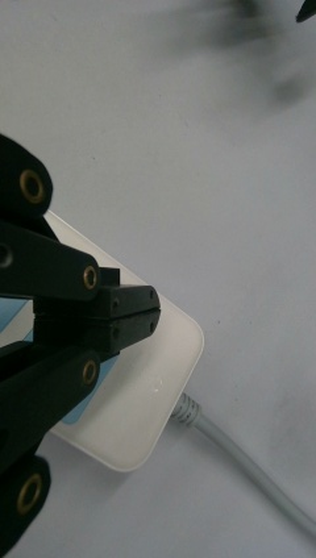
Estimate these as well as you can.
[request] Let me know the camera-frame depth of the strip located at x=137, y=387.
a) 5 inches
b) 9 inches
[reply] a
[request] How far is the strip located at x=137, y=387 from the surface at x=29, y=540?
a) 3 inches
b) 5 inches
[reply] a
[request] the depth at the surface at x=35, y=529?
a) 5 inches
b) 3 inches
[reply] a
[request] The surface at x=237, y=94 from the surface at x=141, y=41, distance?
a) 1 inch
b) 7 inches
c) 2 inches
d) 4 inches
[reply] d
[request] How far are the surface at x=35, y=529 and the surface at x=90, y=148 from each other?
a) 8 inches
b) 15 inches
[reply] a
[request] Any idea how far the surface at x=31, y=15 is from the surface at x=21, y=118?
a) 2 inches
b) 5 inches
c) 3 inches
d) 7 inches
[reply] c
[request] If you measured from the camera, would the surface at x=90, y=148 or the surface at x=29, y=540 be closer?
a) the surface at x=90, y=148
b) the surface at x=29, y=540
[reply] b
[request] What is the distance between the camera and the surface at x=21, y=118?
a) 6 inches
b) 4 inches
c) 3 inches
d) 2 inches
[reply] a
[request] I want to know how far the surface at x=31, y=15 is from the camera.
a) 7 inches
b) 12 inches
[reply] a
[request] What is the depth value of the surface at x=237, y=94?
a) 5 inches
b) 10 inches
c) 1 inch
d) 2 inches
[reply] b
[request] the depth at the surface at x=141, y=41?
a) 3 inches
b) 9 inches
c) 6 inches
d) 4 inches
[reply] b
